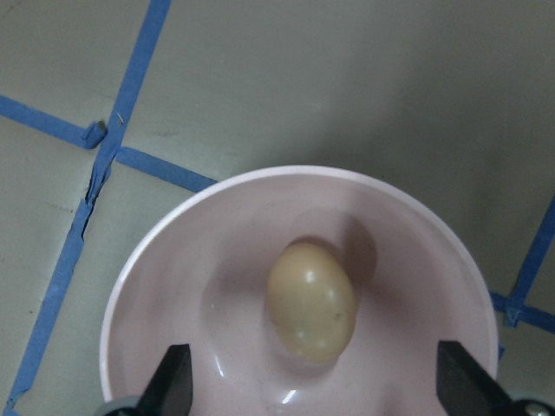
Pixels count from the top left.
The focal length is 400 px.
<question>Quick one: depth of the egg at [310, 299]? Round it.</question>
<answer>7 in.</answer>
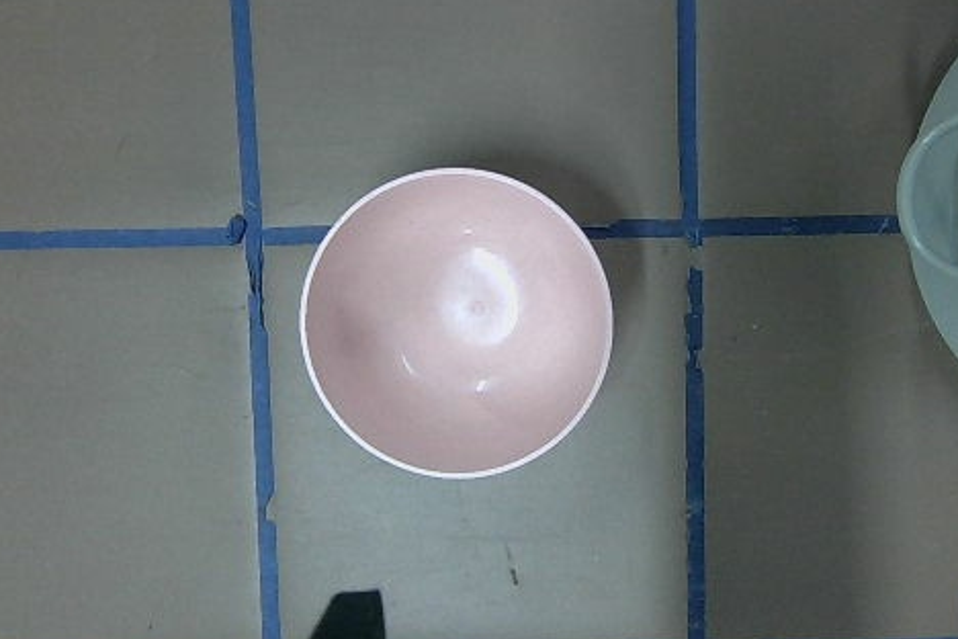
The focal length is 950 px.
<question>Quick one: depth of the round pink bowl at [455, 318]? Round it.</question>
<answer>20 in.</answer>
